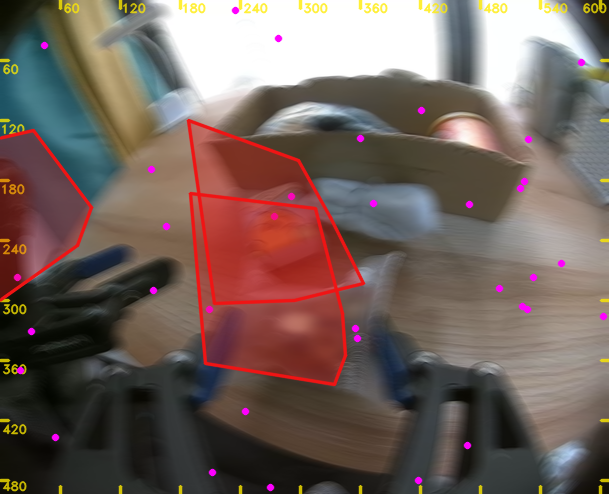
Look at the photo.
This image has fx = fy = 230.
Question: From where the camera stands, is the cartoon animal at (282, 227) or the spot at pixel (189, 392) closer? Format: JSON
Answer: {"result": "spot at pixel (189, 392)"}

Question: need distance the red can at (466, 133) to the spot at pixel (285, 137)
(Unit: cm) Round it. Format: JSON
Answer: {"result_cm": 14}

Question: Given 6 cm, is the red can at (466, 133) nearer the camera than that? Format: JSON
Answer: {"result": false}

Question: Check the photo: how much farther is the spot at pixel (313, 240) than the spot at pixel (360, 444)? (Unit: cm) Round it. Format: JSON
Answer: {"result_cm": 6}

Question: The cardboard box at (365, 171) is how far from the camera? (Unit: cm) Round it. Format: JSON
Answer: {"result_cm": 16}

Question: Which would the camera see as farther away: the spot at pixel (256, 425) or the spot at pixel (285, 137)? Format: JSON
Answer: {"result": "spot at pixel (285, 137)"}

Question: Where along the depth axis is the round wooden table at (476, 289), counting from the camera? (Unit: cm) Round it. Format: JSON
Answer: {"result_cm": 12}

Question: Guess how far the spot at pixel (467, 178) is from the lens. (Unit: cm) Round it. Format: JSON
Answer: {"result_cm": 12}

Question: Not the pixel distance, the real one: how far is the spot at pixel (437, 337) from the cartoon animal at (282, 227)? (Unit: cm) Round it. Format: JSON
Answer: {"result_cm": 13}

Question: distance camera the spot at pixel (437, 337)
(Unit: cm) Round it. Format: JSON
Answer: {"result_cm": 12}

